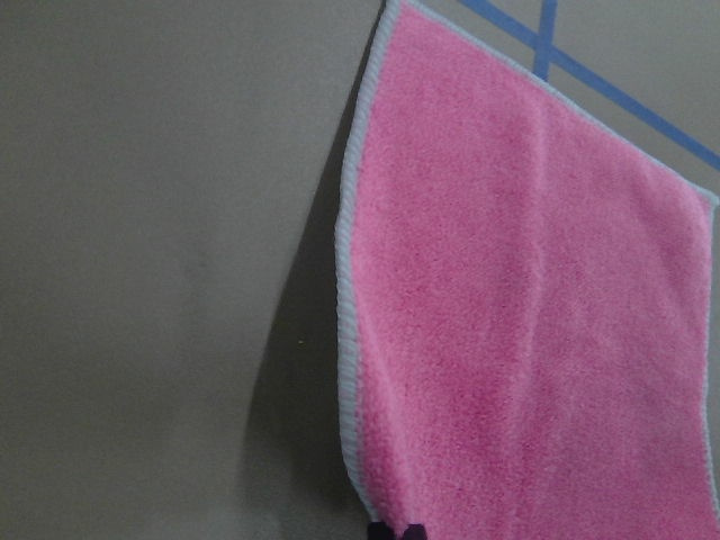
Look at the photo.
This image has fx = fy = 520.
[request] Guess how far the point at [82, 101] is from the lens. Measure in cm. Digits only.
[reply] 16.8
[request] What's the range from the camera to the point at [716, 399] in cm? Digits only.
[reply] 29.1
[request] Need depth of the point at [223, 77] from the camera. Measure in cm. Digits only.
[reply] 19.0
